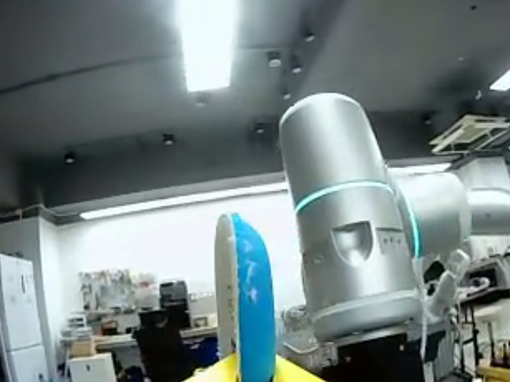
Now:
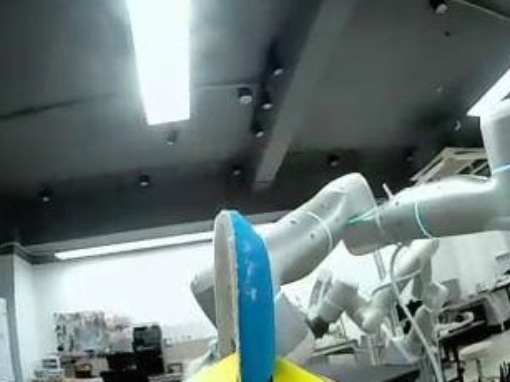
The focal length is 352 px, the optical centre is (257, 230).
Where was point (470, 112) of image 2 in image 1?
[493, 86]
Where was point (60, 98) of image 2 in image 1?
[88, 64]
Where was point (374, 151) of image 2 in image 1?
[395, 112]
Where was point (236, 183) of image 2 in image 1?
[260, 142]
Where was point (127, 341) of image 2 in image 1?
[153, 297]
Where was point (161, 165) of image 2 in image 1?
[188, 124]
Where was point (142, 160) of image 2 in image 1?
[169, 121]
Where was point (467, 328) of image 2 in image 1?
[483, 292]
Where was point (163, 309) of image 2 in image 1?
[188, 265]
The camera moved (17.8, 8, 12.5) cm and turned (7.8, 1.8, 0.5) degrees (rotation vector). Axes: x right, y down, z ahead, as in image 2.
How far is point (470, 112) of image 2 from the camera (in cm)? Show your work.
Match in image 1: (493, 86)
Lens distortion: too large to triangulate
Estimated depth: about 298.5 cm
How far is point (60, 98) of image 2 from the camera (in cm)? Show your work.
Match in image 1: (88, 64)
Lens distortion: too large to triangulate
Estimated depth: about 282.6 cm
